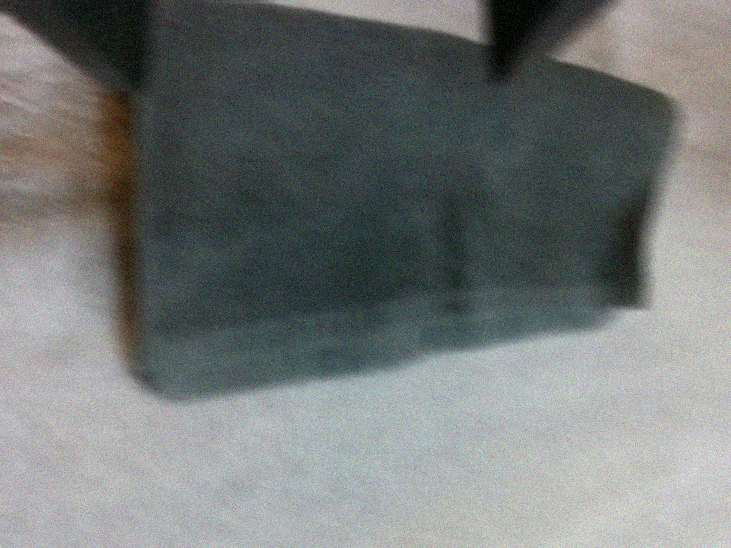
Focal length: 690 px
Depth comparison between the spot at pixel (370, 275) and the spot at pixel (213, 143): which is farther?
The spot at pixel (370, 275).
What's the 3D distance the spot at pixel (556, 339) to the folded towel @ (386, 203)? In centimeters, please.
15.1 cm.
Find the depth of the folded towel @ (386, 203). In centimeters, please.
29.6 cm.
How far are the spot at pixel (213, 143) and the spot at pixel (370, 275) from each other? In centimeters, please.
8.7 cm.
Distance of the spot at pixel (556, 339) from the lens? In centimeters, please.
38.8 cm.
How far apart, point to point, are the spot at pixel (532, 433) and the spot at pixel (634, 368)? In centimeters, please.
9.8 cm.
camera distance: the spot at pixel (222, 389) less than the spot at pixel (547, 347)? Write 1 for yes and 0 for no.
1
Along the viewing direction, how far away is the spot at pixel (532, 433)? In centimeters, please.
37.9 cm.
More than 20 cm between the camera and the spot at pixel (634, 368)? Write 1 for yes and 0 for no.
1
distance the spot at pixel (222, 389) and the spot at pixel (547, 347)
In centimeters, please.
19.8 cm.
